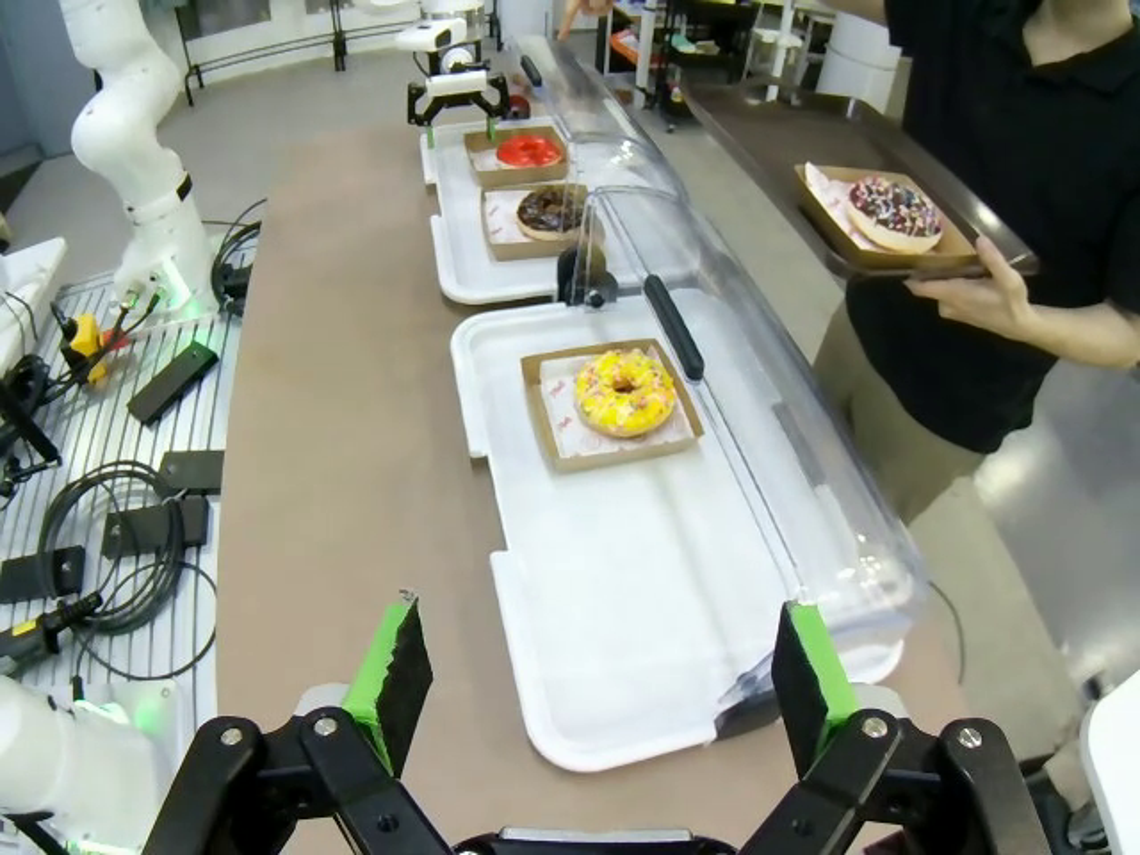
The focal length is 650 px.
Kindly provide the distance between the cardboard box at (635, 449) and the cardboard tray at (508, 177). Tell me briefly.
Looks like 49.2 centimetres.
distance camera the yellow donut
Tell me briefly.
61.0 centimetres or so.
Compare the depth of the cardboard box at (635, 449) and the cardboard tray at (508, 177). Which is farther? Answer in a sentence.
The cardboard tray is further.
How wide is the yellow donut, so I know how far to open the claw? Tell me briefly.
Something like 9.3 centimetres.
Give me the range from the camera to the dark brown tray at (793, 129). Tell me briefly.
Close to 59.8 centimetres.
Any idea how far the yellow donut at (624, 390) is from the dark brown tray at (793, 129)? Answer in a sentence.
My estimate is 33.4 centimetres.
